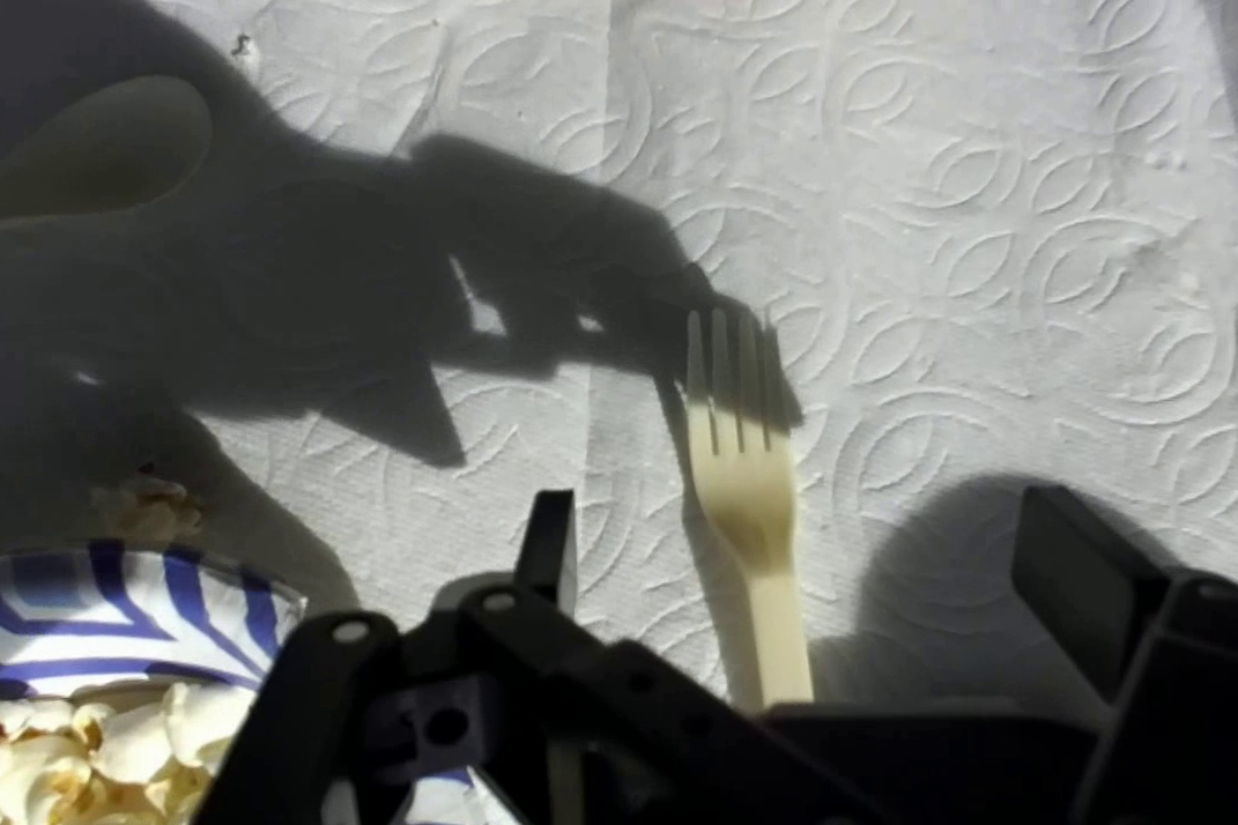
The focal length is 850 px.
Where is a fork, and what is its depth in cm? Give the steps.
Pixel: (734, 408)
Endpoints: (705, 513), (795, 501)
Apparent size = sqrt((795 - 705)**2 + (513 - 501)**2) = 91 px
Physical size ~ 2.1 cm
Distance = focal length * physical size / apparent size = 850 * 2.1 / 91 = 19.6 cm
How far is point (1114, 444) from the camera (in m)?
0.207
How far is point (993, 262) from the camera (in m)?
0.220
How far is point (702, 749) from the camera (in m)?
0.082
